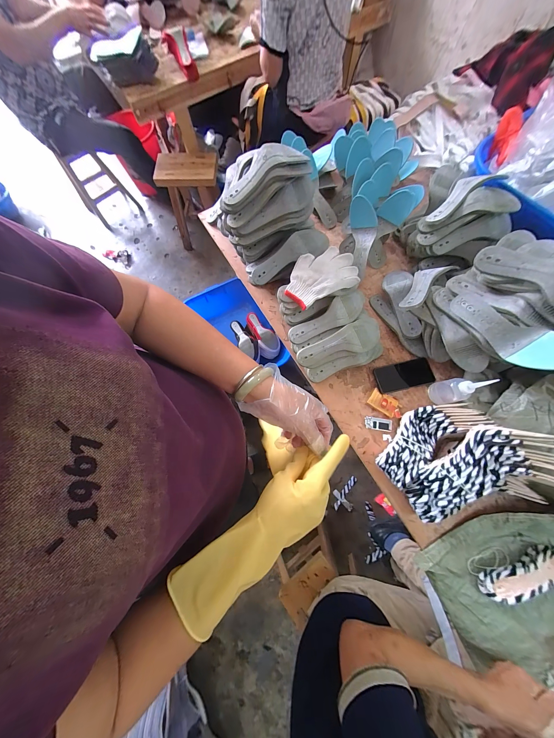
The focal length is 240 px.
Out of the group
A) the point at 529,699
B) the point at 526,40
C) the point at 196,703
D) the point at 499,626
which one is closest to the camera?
the point at 529,699

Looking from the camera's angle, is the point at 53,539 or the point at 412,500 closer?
the point at 53,539

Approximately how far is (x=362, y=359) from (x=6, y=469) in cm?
64.7

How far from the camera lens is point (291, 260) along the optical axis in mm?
677

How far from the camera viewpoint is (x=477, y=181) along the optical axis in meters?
0.616

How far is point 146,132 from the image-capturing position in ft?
4.989

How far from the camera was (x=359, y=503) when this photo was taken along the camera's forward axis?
1.225m

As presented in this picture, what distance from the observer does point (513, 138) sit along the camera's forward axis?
2.182 feet

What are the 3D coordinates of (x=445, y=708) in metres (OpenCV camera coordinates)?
(0.370, 0.745, 0.524)

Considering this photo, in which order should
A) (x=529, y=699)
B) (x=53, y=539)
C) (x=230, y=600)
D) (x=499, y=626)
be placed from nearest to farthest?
(x=53, y=539) < (x=230, y=600) < (x=529, y=699) < (x=499, y=626)

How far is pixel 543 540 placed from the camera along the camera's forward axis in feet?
1.876

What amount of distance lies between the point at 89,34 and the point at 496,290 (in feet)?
6.162

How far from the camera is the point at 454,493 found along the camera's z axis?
512 mm

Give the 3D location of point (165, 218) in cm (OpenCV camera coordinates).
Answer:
(-83.9, -113.3, 179.7)

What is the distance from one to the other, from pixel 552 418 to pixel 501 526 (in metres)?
0.286

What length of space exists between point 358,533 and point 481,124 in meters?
1.744

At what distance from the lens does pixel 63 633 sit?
0.124 meters

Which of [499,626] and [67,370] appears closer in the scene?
[67,370]

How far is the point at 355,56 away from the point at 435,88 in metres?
0.443

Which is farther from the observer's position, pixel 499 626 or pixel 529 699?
pixel 499 626

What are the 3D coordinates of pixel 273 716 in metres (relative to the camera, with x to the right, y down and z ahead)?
(-0.014, 1.498, 1.028)

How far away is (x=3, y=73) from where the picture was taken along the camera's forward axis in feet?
3.434

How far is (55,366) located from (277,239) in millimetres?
691
